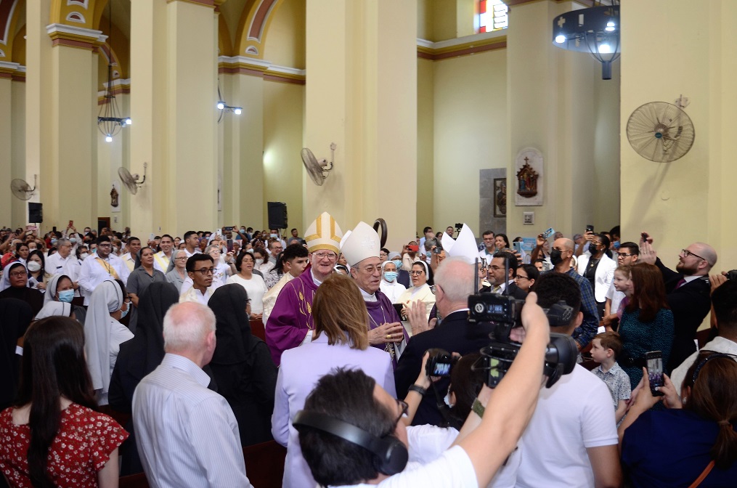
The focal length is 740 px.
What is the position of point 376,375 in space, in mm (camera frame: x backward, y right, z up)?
(-3018, 33, -535)

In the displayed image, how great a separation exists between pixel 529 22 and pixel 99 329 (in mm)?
12602

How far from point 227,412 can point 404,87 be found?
9189 mm

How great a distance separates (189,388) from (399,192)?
8.86 meters

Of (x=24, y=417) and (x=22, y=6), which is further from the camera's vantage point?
(x=22, y=6)

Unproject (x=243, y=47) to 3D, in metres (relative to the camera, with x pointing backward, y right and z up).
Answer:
(-22.11, -3.74, 5.87)

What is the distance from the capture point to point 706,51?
24.2 feet

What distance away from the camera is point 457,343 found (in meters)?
2.96

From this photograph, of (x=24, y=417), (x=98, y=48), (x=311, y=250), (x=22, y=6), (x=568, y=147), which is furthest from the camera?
(x=22, y=6)

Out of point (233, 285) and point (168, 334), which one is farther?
point (233, 285)

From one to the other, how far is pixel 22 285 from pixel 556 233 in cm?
790

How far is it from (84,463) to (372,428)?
1558 mm

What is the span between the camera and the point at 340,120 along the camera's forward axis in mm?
11086

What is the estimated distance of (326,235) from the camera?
575cm

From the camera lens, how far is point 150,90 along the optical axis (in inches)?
593

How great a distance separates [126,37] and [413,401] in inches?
1101

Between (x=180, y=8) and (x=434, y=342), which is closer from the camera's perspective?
(x=434, y=342)

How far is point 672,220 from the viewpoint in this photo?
7637 mm

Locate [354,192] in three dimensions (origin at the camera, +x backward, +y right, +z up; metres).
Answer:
(-11.26, -0.21, 0.79)

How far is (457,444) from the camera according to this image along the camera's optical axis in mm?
1663

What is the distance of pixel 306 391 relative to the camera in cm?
296

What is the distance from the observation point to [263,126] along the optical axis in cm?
2352

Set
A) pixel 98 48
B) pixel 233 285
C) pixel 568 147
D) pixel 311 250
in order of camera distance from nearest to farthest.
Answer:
pixel 233 285 → pixel 311 250 → pixel 568 147 → pixel 98 48
